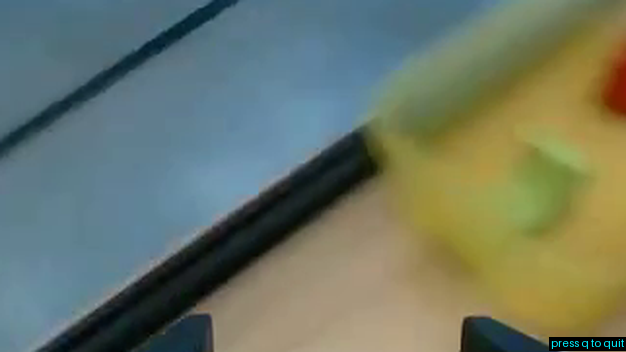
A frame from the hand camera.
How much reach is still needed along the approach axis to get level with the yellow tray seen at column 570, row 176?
178 millimeters.
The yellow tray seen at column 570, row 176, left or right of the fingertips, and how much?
127 millimeters to the right.
